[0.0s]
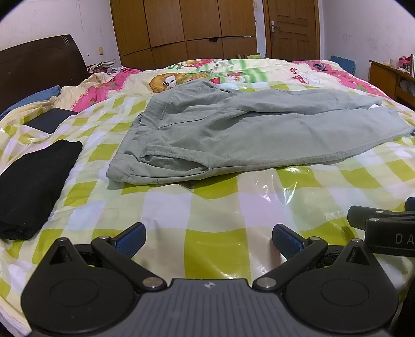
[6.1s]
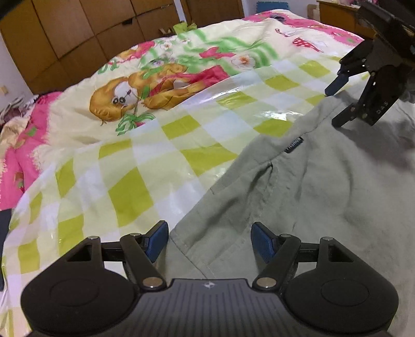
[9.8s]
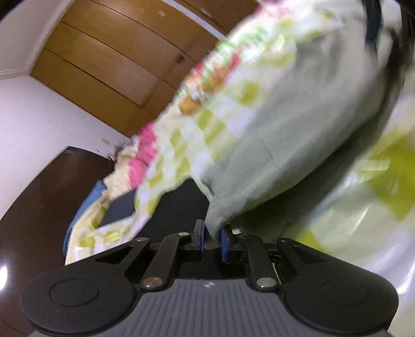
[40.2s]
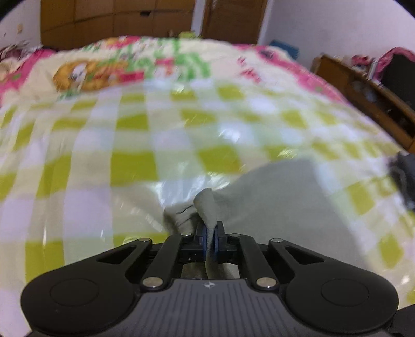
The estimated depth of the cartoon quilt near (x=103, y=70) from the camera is 41.9 cm.
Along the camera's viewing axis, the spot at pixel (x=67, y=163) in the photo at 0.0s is 30.8 cm out.
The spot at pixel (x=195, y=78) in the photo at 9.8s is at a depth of 100.1 cm.
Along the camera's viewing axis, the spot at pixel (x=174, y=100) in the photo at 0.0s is 38.2 cm out.
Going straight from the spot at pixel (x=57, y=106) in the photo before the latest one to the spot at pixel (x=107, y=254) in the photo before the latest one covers 248.4 cm.
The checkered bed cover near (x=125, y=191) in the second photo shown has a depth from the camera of 21.6 cm.
